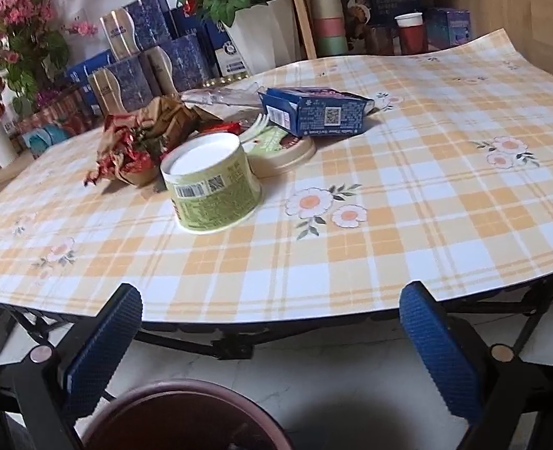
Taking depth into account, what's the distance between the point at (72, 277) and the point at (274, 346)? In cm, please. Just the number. 54.8
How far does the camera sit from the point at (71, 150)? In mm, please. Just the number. 622
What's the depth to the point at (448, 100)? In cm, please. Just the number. 36.0
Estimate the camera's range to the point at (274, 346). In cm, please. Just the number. 71.6
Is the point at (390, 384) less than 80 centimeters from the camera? Yes.
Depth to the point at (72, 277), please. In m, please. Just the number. 0.254
